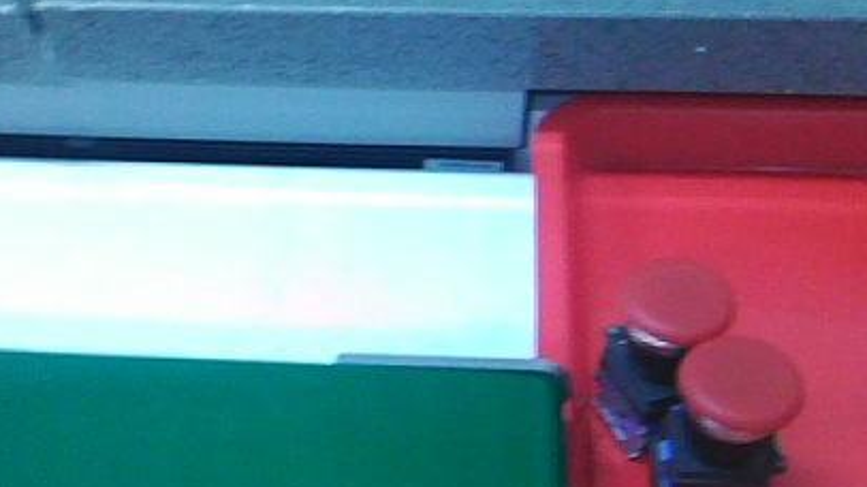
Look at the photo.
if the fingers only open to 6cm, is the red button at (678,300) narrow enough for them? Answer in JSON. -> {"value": true}
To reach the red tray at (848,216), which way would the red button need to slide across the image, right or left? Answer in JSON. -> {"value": "right"}
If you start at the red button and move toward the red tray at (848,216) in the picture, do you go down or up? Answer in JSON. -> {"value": "up"}
